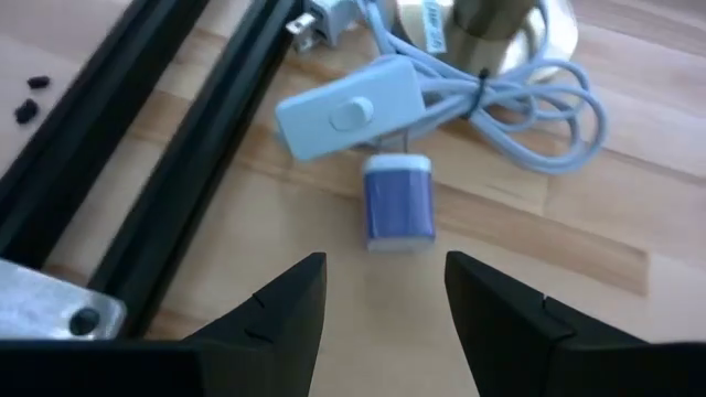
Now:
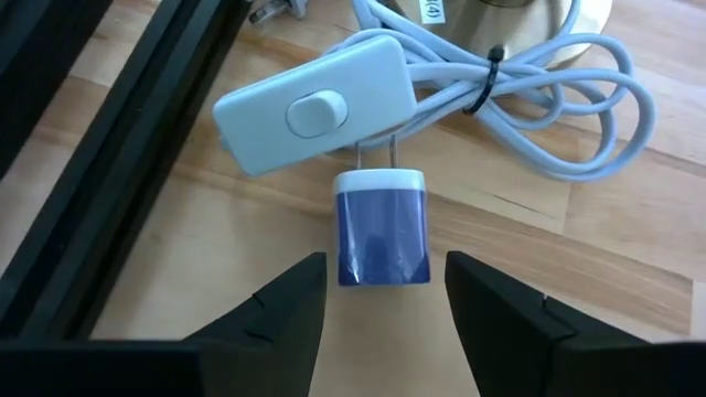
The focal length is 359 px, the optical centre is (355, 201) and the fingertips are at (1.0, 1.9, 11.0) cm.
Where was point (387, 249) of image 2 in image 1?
[402, 214]
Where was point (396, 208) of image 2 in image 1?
[409, 184]
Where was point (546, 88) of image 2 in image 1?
[524, 100]
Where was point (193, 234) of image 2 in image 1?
[249, 210]
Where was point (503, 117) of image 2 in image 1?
[491, 121]
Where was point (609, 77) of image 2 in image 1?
[570, 91]
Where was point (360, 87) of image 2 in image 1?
[383, 95]
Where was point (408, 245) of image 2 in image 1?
[419, 210]
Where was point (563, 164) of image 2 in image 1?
[540, 159]
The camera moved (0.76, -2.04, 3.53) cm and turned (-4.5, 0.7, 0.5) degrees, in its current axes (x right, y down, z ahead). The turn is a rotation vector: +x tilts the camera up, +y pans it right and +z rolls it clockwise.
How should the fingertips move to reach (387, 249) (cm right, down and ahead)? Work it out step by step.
Match in image 1: (402, 214)
Lens distortion: small
Without the rotation = (402, 214) rotated by (4.5, -0.7, -0.5) degrees = (398, 185)
Disparity in y = 185 - 249 = -64 px
Pixels from centre = 185 - 201 = -16 px
Depth = (focal length * move down - pixels from centre * move ahead) / disparity = (359 * (-2.04) - (-16) * 3.53) / (-64) = (-732.36 - (-56.48)) / (-64) = -675.88 / (-64) = 10.6 cm
Right of the camera = (x - centre x) * depth / focal length = (387 - 355) * 10.6 / 359 = 0.9 cm
Down from the camera = (y - centre y) * depth / focal length = (249 - 201) * 10.6 / 359 = 1.4 cm
Offset = (right, down, depth) - fingertips = (0.9, 1.4, 10.6) - (1.0, 1.9, 11.0) = (-0.1, -0.5, -0.4) cm
Would closing now pinch that exact spot? yes
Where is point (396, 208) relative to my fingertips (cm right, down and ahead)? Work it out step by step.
Match in image 1: (409, 184)
Lens distortion: small
Without the rotation = (409, 184) rotated by (4.5, -0.7, -0.5) degrees = (405, 155)
Disparity in y = 155 - 208 = -53 px
Pixels from centre = 155 - 201 = -46 px
Depth = (focal length * move down - pixels from centre * move ahead) / disparity = (359 * (-2.04) - (-46) * 3.53) / (-53) = (-732.36 - (-162.38)) / (-53) = -569.98 / (-53) = 10.8 cm
Right of the camera = (x - centre x) * depth / focal length = (396 - 355) * 10.8 / 359 = 1.2 cm
Down from the camera = (y - centre y) * depth / focal length = (208 - 201) * 10.8 / 359 = 0.2 cm
Offset = (right, down, depth) - fingertips = (1.2, 0.2, 10.8) - (1.0, 1.9, 11.0) = (0.2, -1.7, -0.2) cm
Would closing now pinch that exact spot? maybe
